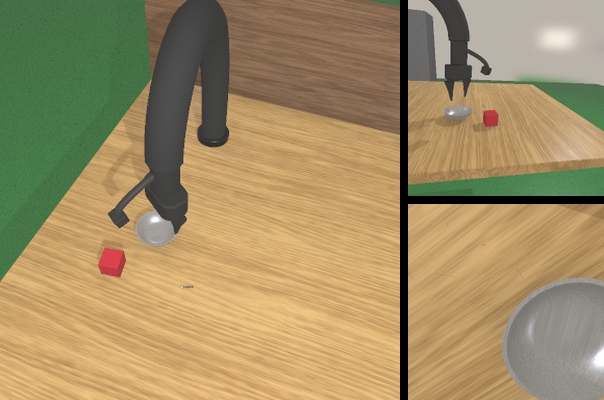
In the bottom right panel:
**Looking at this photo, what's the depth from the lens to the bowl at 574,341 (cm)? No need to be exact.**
18 centimeters

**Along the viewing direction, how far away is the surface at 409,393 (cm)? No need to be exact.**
21 centimeters

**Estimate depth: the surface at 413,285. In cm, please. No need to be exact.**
18 centimeters

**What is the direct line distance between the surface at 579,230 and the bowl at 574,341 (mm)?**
84 millimeters

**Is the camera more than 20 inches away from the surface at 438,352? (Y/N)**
N

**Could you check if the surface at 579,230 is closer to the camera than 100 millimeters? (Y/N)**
N

